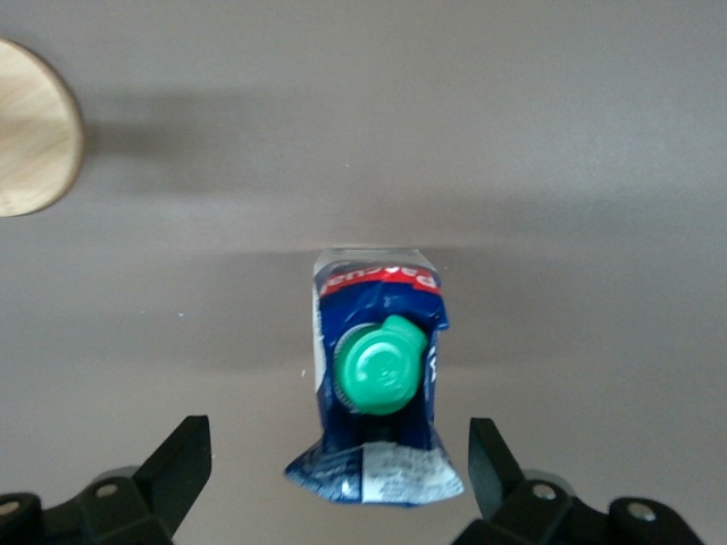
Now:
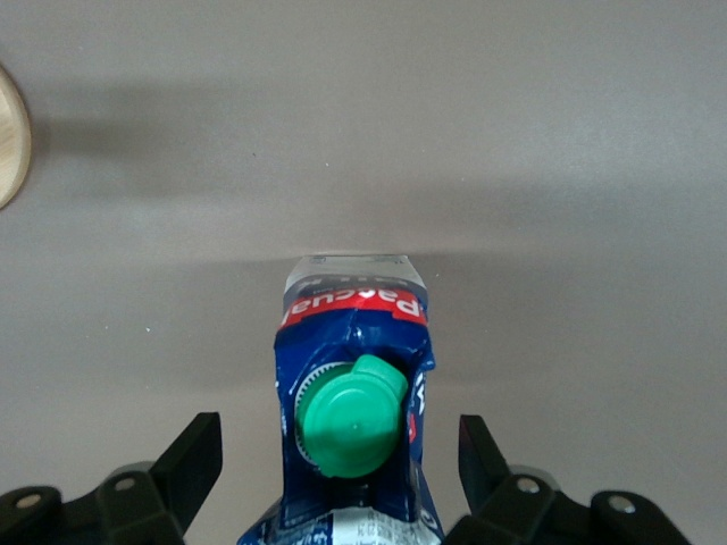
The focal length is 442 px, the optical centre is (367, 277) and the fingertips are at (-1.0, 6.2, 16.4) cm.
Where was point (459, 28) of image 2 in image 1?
[467, 44]
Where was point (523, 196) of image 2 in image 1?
[525, 197]
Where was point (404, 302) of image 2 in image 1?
[423, 277]
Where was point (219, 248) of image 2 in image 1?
[248, 240]
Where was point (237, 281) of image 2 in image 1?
[263, 271]
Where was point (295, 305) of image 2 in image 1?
[331, 279]
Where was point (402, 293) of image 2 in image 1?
[421, 270]
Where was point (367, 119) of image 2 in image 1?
[384, 125]
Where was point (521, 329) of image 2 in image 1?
[523, 319]
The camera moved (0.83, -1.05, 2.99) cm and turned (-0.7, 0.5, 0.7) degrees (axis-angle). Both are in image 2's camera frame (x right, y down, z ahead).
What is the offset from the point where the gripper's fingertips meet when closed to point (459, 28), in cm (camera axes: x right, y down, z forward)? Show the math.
In image 1: (467, 44)
Lens distortion: small
With the camera's turn undone = (467, 44) rotated by (0.7, -0.5, -0.7) degrees = (461, 36)
Disparity in y = 36 - 28 = 8 px, too small to triangulate
Depth ≈ 28.4 cm
Right of the camera ≈ 6.0 cm
Down from the camera ≈ -16.2 cm
From the fingertips = (right, down, depth) - fingertips = (6.0, -16.2, 28.4) - (-1.0, 6.2, 16.4) = (7.0, -22.4, 12.0) cm
Would closing now pinch that exact spot? no
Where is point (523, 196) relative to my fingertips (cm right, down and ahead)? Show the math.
In image 1: (525, 197)
Lens distortion: small
With the camera's turn undone = (525, 197) rotated by (0.7, -0.5, -0.7) degrees = (520, 190)
Disparity in y = 190 - 196 = -6 px, too small to triangulate
Depth ≈ 30.9 cm
Right of the camera = (x - centre x) · depth / focal length = (523 - 367) · 30.9 / 442 = 10.9 cm
Down from the camera = (y - centre y) · depth / focal length = (196 - 277) · 30.9 / 442 = -5.7 cm
From the fingertips = (right, down, depth) - fingertips = (10.9, -5.7, 30.9) - (-1.0, 6.2, 16.4) = (11.9, -11.9, 14.5) cm
Would closing now pinch that exact spot? no
